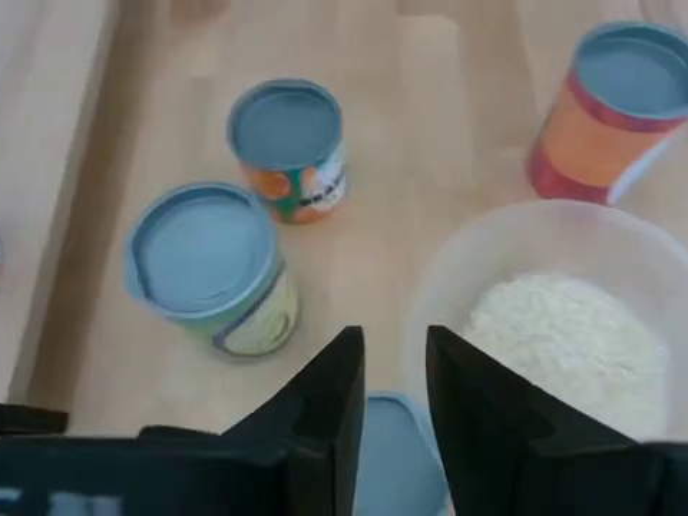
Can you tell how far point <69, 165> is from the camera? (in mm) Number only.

271

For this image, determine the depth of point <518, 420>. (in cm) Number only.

6.3

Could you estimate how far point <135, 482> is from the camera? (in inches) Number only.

1.4

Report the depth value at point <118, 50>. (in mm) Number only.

371

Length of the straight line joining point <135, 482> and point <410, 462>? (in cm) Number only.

19.0

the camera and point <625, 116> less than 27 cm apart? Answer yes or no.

Yes.

